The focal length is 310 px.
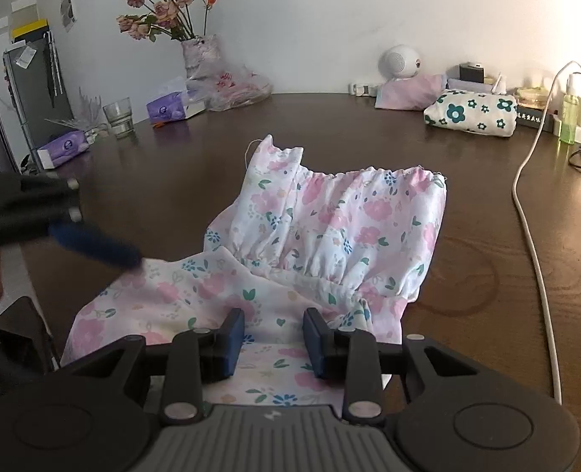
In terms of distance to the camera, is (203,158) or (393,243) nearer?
(393,243)

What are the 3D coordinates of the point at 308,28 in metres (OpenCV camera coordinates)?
(0.058, -0.590, 0.766)

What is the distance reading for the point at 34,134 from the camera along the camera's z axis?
7.764 feet

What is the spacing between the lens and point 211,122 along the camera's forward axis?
71.5 centimetres

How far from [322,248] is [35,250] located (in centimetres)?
40.0

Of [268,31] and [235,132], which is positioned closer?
[235,132]

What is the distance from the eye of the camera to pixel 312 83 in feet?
2.84

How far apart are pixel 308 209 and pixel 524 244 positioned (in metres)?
0.18

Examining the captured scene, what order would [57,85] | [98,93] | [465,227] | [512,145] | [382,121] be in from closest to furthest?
[465,227] → [512,145] → [382,121] → [98,93] → [57,85]

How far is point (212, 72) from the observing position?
3.104 ft

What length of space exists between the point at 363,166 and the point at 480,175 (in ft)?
0.46

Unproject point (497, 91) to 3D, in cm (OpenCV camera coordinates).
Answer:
(43.0, -30.2, 50.9)

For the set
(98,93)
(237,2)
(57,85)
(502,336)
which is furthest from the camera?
(57,85)

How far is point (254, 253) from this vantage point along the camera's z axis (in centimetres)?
16.8

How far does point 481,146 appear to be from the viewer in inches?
15.04

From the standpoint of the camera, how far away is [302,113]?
630 millimetres

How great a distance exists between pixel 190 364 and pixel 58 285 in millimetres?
278

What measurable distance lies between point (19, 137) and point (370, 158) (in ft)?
13.59

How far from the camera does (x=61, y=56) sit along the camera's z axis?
212.0 cm

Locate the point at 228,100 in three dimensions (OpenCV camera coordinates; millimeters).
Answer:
(-167, -373, 810)

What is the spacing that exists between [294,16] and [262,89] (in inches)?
10.06

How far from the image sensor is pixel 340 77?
0.80 m

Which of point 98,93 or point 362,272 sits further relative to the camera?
point 98,93
